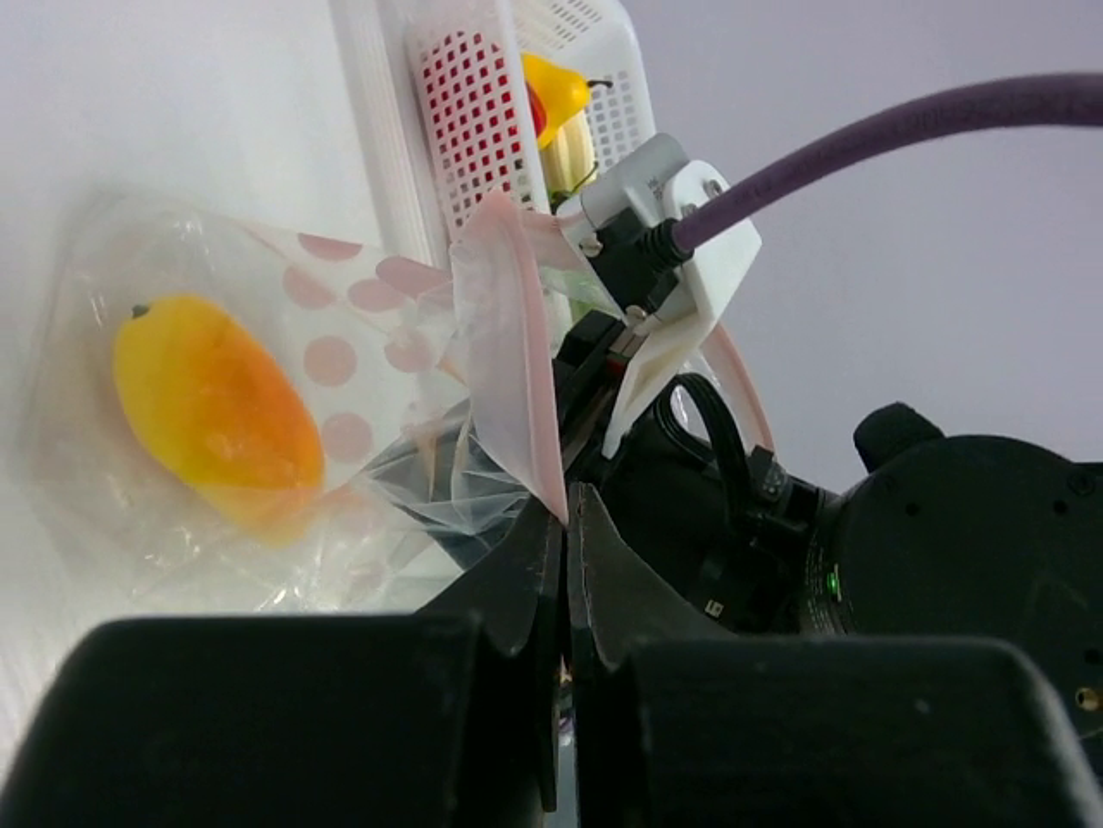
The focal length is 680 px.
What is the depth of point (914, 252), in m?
0.656
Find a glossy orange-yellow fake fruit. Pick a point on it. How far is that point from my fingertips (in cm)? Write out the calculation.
Where the fingertips would meet: pixel (564, 502), depth ~ 14.9 cm
Glossy orange-yellow fake fruit: pixel (212, 406), depth ~ 29.3 cm
Ahead = object depth - fingertip depth = 29.3 - 14.9 = 14.4 cm
Right of the fingertips ~ -15.3 cm
Down from the fingertips ~ -2.3 cm
Distance = sqrt(ahead**2 + right**2 + down**2) = sqrt(14.4**2 + (-15.3)**2 + (-2.3)**2) = 21.1 cm
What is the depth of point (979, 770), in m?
0.029
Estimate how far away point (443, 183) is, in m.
0.485
